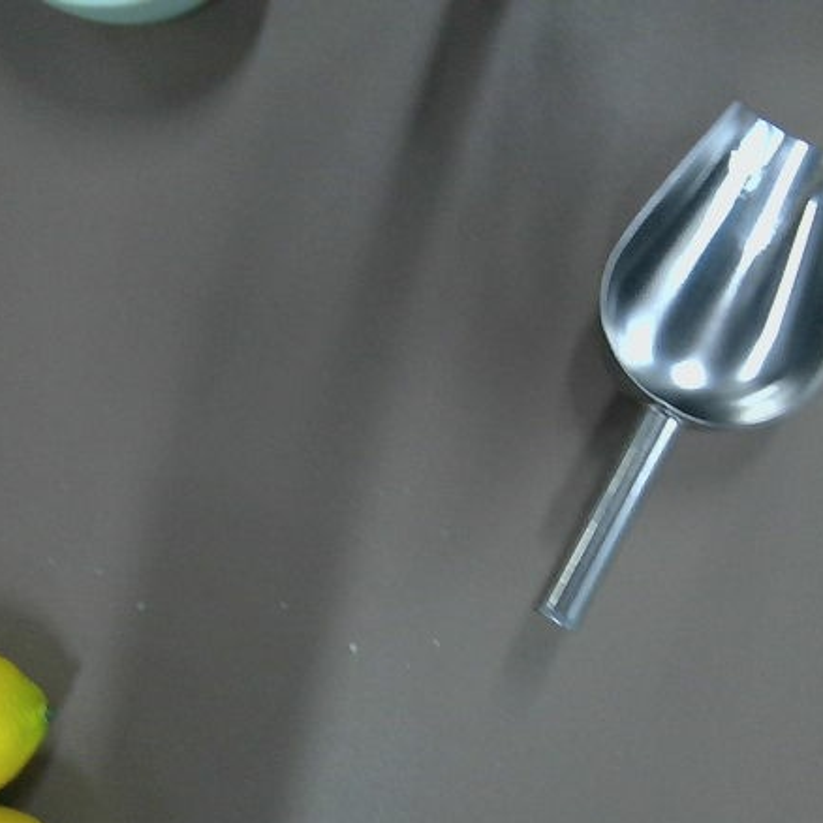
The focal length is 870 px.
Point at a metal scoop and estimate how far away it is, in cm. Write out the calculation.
Location: (729, 280)
Edges: (549, 619), (812, 144)
Size in the image = sqrt((812 - 549)^2 + (619 - 144)^2) = 543 px
Real size: about 22.6 cm
Depth = focal length * real size / size in the image = 870 * 22.6 / 543 = 36.2 cm
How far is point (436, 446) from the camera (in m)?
0.389
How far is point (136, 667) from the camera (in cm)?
39.1
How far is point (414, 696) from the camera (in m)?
0.389
